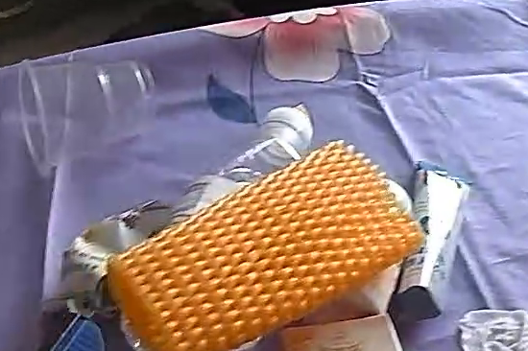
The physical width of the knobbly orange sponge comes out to 0.06 meters.
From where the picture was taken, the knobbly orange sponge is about 0.26 meters away.
